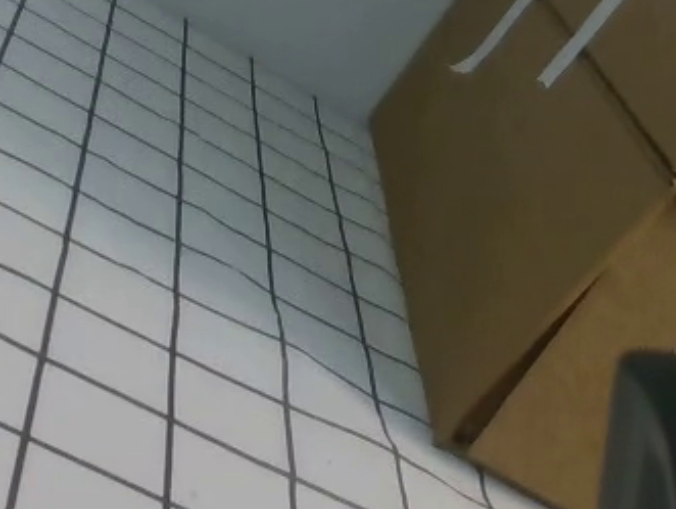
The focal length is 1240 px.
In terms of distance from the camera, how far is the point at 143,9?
0.697 metres

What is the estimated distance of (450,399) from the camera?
1.618ft

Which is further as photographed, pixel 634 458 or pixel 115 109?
pixel 115 109

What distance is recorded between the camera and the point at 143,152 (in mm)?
542

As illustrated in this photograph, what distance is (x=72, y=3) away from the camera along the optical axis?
2.095ft

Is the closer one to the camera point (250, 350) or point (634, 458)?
point (634, 458)

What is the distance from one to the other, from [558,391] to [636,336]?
0.115ft

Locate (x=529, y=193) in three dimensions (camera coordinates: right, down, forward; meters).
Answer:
(0.079, -0.026, 0.520)

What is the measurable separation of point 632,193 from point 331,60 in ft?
1.071

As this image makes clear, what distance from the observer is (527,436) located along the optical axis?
482mm

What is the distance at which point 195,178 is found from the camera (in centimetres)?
55.2

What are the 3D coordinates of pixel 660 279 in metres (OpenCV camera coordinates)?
(0.114, 0.008, 0.451)

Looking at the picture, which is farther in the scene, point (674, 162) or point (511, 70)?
point (511, 70)

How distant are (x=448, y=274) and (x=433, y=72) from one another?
0.608ft

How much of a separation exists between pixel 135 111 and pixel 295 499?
238 millimetres

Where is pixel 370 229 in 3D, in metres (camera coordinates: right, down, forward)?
(0.016, -0.012, 0.625)

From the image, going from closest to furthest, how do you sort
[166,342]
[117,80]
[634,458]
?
1. [634,458]
2. [166,342]
3. [117,80]

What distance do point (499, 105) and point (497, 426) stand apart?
0.180 m

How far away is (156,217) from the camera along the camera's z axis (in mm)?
499

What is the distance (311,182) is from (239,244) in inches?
4.45

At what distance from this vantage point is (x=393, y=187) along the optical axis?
663 millimetres

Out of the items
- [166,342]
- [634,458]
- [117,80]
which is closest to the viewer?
[634,458]

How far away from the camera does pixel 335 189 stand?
0.644 m
